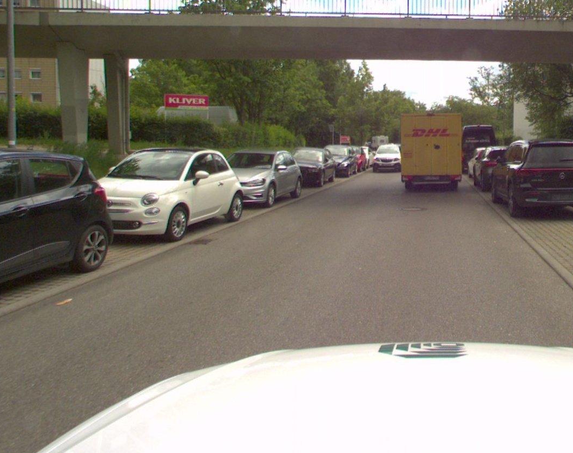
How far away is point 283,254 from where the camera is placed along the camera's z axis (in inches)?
312

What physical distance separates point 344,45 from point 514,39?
562 cm

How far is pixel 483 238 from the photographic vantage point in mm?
8236

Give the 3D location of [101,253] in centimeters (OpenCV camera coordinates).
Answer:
(-221, 28, 752)

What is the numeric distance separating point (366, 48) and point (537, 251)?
1159 centimetres

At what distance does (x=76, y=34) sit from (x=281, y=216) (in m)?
9.90

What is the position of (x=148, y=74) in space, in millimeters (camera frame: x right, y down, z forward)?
(-12061, -13783, 50626)

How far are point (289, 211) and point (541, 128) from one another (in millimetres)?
22244

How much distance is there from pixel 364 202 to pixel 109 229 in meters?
8.30

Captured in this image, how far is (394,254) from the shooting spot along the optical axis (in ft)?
24.6

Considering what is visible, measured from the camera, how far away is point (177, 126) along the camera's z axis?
2560cm

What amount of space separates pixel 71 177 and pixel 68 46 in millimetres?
11991

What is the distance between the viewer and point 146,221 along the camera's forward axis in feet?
29.5

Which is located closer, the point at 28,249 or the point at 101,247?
the point at 28,249

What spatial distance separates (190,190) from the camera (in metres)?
9.67

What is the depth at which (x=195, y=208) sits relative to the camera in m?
9.87

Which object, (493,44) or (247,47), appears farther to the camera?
(247,47)

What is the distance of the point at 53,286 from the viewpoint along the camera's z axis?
6.61 meters

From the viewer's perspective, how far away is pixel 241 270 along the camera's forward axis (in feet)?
23.2

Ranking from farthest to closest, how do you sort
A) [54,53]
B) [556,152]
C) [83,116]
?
1. [54,53]
2. [83,116]
3. [556,152]

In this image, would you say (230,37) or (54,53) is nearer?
(230,37)

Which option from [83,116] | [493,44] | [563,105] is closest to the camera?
[493,44]

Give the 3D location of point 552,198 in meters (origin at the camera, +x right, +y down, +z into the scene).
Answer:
(5.23, -0.45, 9.54)
